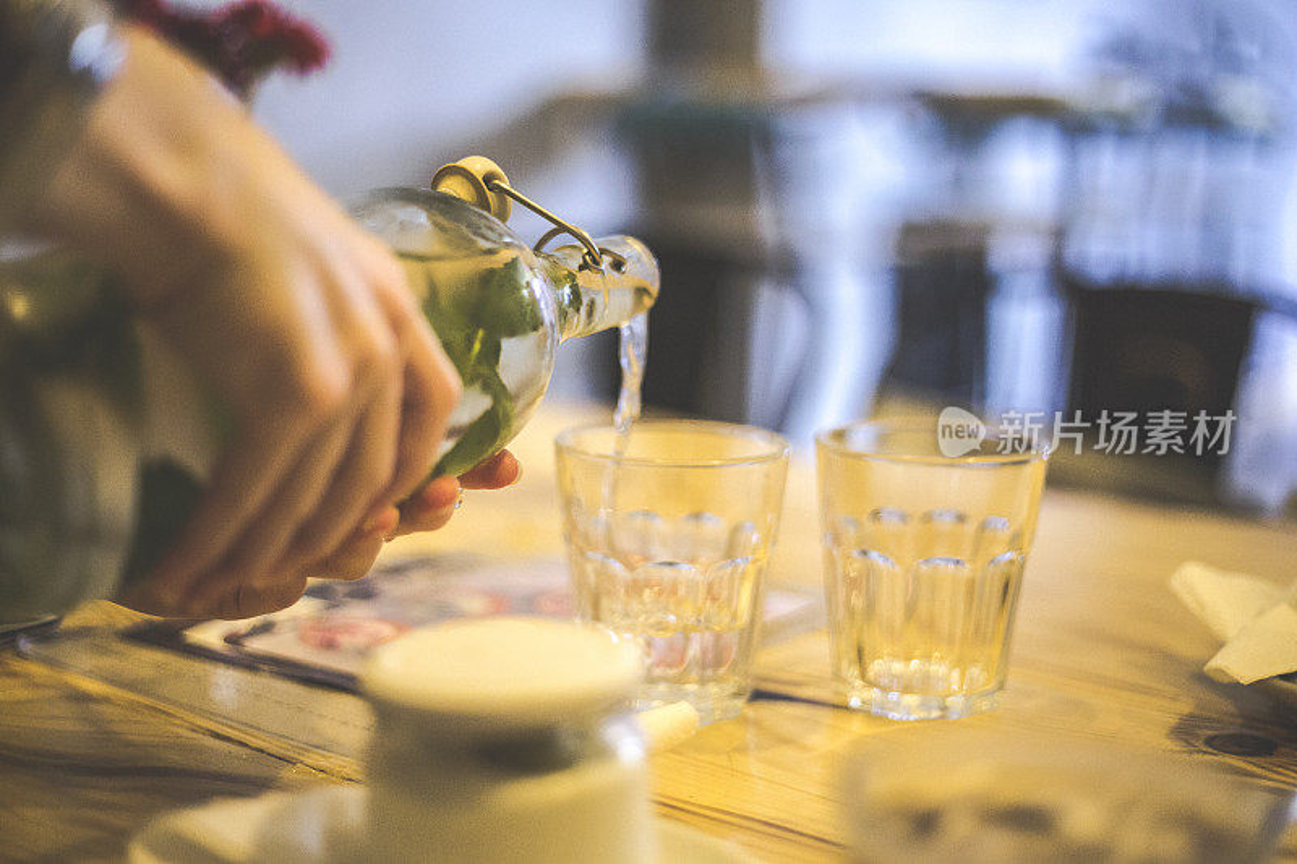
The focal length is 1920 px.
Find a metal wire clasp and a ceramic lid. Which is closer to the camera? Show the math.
Metal wire clasp: pixel (563, 227), depth ≈ 63.8 cm
Ceramic lid: pixel (505, 670), depth ≈ 43.3 cm
Compare the depths: 43.3 < 63.8
Answer: ceramic lid
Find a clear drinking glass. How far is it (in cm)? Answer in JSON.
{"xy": [676, 547], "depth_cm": 65.0}
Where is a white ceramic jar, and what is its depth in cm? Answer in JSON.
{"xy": [506, 748], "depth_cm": 43.1}
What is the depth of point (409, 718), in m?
0.430
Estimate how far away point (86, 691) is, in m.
0.634
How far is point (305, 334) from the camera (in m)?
0.445
